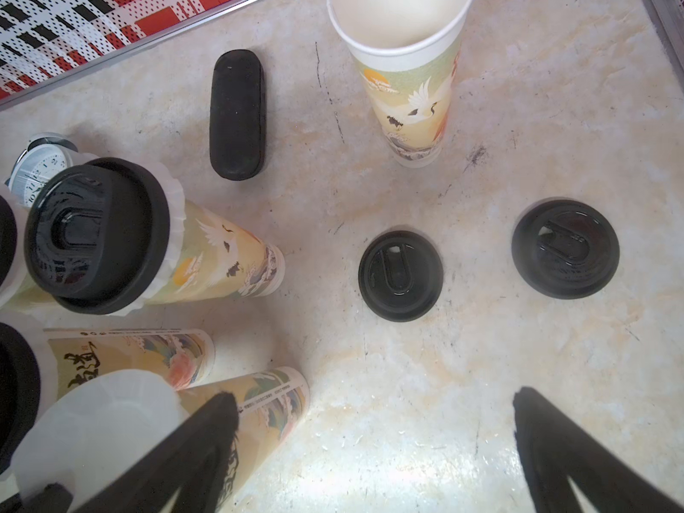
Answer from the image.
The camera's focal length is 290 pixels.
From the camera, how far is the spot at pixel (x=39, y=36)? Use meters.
I'd estimate 0.512 m.
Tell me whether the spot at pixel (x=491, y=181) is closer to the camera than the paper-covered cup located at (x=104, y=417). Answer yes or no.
no
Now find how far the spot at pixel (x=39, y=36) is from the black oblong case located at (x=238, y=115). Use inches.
About 16.7 in.
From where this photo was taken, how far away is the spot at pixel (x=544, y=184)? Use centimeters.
Somewhere near 27.7 cm.
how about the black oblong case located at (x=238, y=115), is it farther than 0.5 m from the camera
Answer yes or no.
no
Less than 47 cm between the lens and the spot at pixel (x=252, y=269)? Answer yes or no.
yes
